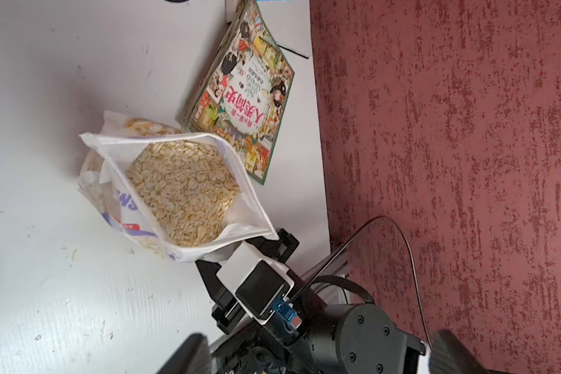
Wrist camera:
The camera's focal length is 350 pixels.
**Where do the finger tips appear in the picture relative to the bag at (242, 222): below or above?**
In the picture, the finger tips are below the bag at (242, 222).

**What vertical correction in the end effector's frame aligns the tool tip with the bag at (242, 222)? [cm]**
It's 10.2 cm down in the gripper's frame.

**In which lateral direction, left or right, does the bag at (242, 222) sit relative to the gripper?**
My answer: left.

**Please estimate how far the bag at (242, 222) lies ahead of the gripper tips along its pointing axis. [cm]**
18.3 cm or so.

